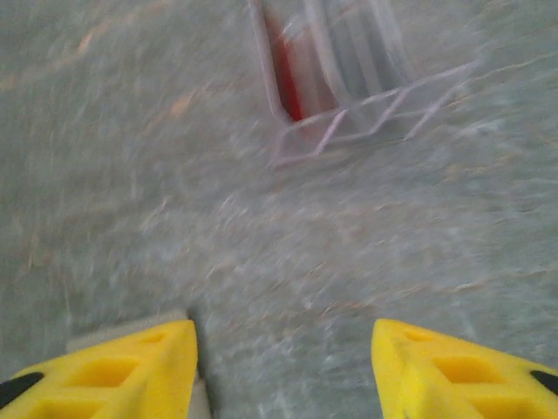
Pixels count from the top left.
Q: quick q: the spot at (527,321) under 100 mm from the cam? Yes or no?
A: No
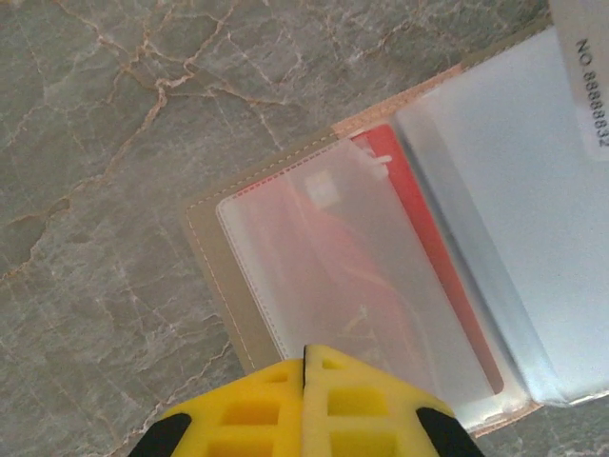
Q: quick q: the spot at (166,169) under 60 mm from the cam? Yes or no?
A: No
